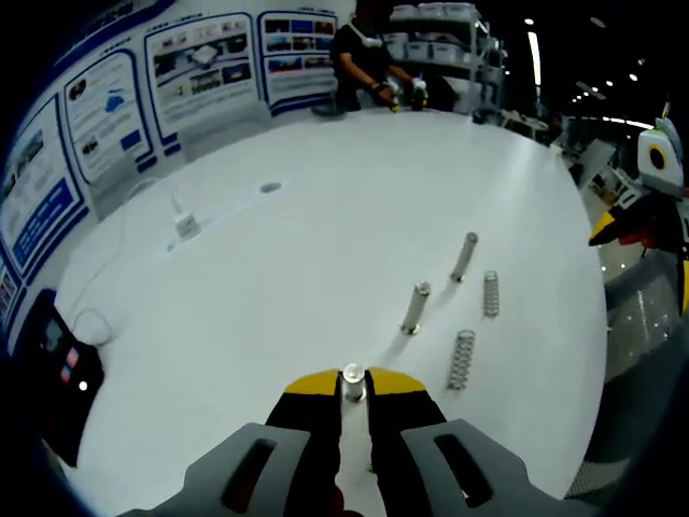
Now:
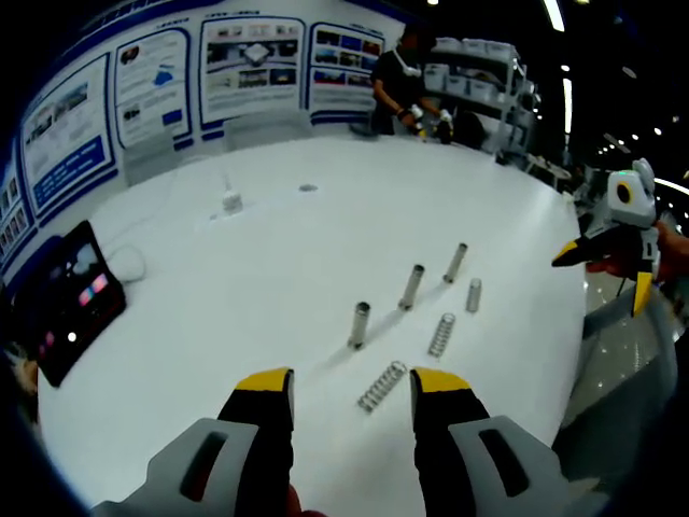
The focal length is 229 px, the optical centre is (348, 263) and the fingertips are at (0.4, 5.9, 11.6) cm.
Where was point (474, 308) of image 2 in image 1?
[493, 310]
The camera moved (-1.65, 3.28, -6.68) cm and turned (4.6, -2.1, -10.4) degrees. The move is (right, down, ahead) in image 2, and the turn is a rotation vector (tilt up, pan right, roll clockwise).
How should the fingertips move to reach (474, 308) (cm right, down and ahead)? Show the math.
Match in image 1: (493, 310)
Lens distortion: too large to triangulate
Depth by eye ≈ 24.4 cm
Right of the camera ≈ 15.3 cm
Down from the camera ≈ 5.4 cm
From the fingertips = (right, down, depth) - fingertips = (15.3, 5.4, 24.4) - (0.4, 5.9, 11.6) = (14.9, -0.5, 12.8) cm
Between the fingers? no
